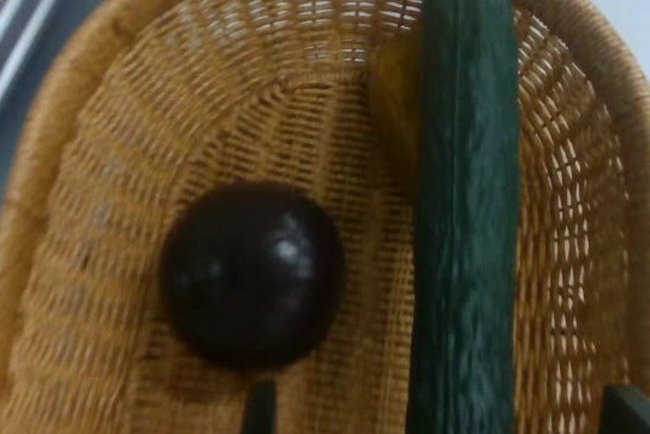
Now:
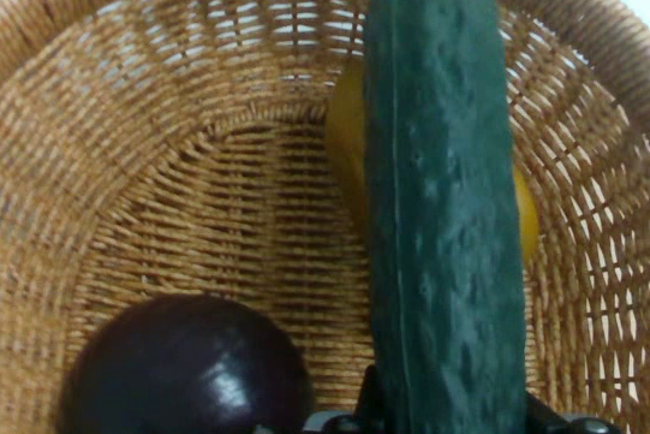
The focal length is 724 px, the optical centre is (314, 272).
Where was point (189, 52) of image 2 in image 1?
[276, 23]
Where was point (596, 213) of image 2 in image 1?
[568, 165]
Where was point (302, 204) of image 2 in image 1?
[347, 144]
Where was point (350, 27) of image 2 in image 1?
[398, 15]
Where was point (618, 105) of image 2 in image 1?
[587, 80]
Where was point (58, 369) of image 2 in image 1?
[152, 243]
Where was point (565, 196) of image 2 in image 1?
[547, 153]
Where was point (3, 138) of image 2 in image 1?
[137, 67]
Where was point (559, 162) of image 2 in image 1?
[545, 128]
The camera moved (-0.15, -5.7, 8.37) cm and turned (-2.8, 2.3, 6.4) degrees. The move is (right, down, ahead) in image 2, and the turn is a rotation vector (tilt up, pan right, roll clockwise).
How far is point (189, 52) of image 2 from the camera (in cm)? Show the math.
Same point in image 1: (276, 23)
Lens distortion: small
Corrected for the turn = (276, 23) rotated by (2.8, -2.3, -6.4) degrees = (216, -11)
Parallax in y = -11 - 52 = -63 px
Pixels from centre = -11 - 272 = -283 px
Depth = (focal length * move down - pixels from centre * move ahead) / parallax = (724 * (-5.7) - (-283) * 8.37) / (-63) = (-4126.8 - (-2368.71)) / (-63) = -1758.09 / (-63) = 27.9 cm
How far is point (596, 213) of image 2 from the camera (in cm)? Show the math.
Same point in image 1: (568, 165)
Lens distortion: small
Corrected for the turn = (568, 165) rotated by (2.8, -2.3, -6.4) degrees = (523, 104)
Parallax in y = 104 - 213 = -109 px
Pixels from centre = 104 - 272 = -168 px
Depth = (focal length * move down - pixels from centre * move ahead) / parallax = (724 * (-5.7) - (-168) * 8.37) / (-109) = (-4126.8 - (-1406.16)) / (-109) = -2720.64 / (-109) = 25.0 cm
